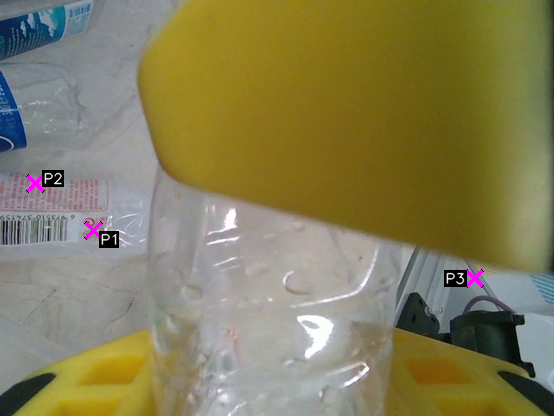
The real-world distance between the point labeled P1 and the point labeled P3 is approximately 68.5 cm.
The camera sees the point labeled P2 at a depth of 20.7 cm.
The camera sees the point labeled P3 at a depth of 65.7 cm.
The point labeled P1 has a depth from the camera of 21.5 cm.
